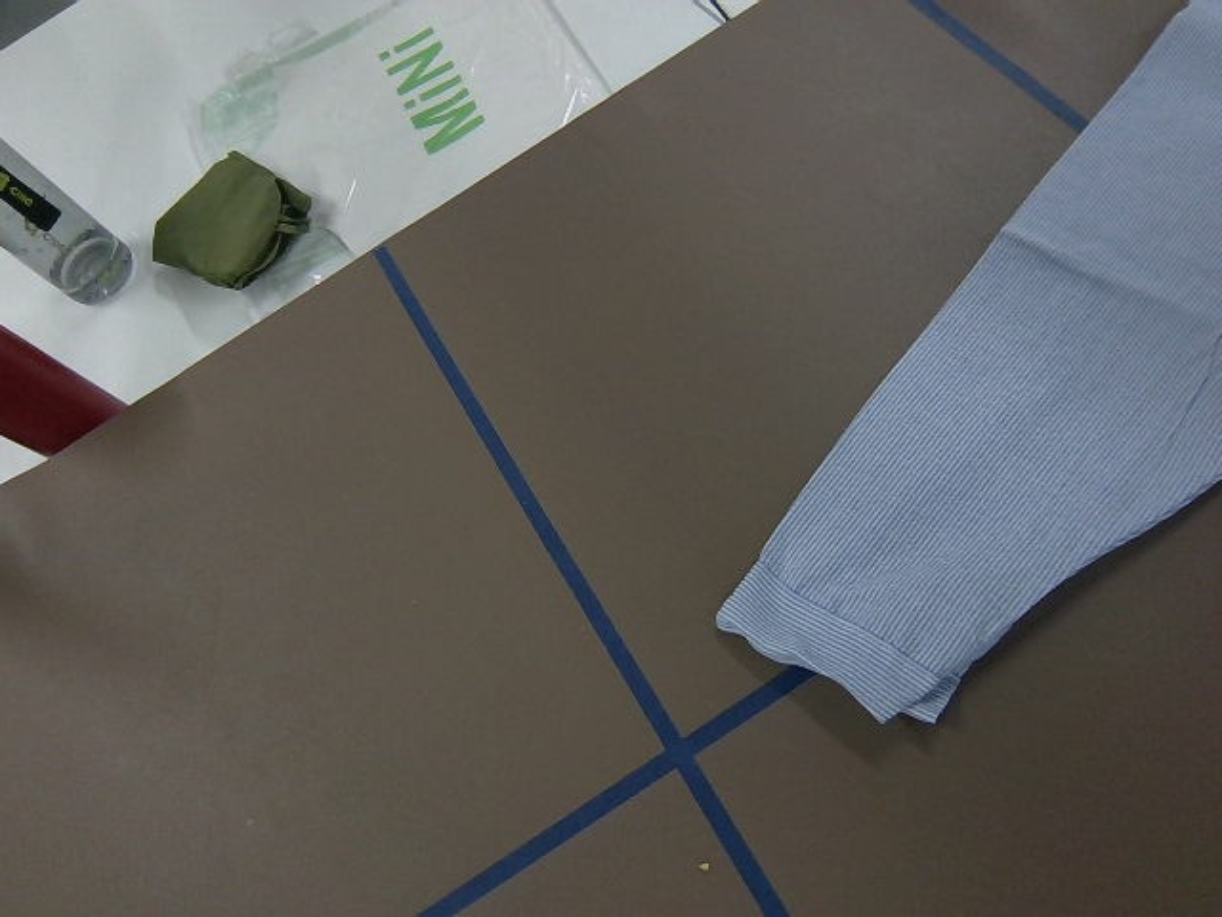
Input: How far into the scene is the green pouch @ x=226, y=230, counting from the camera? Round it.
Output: 74 centimeters.
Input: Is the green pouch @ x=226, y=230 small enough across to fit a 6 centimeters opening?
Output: No
